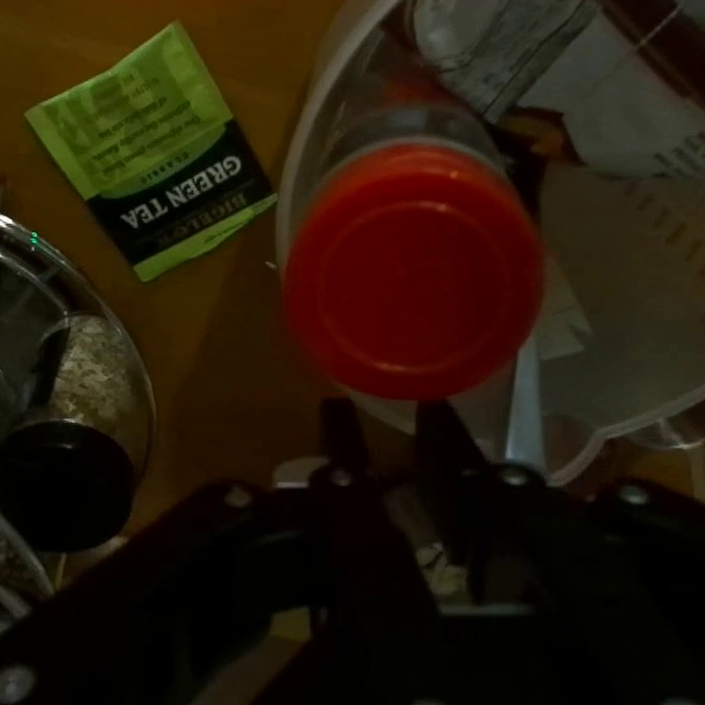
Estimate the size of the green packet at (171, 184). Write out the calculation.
Actual span ≈ 7.6 cm
Edge pixels: (104, 72), (210, 249)
Span in the image = √((210 − 104)² + (249 − 72)²) = 206 px
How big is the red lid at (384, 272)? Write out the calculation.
Actual span ≈ 5.0 cm
Edge pixels: (285, 272), (541, 272)
Span in the image = 541 − 285 = 256 px
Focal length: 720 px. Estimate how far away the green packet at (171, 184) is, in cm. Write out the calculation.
Depth = focal length × actual span ÷ span in the image = 720 × 7.6 ÷ 206 = 26.6 cm
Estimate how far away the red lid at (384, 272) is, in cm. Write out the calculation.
Depth = focal length × actual span ÷ span in the image = 720 × 5.0 ÷ 256 = 14.1 cm
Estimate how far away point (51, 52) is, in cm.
25.4
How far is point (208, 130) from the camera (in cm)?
26.7
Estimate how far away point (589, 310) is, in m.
0.219
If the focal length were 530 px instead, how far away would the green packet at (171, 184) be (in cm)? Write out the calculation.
Depth = focal length × actual span ÷ span in the image = 530 × 7.6 ÷ 206 = 19.6 cm
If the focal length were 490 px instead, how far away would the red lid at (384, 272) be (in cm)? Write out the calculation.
Depth = focal length × actual span ÷ span in the image = 490 × 5.0 ÷ 256 = 9.6 cm
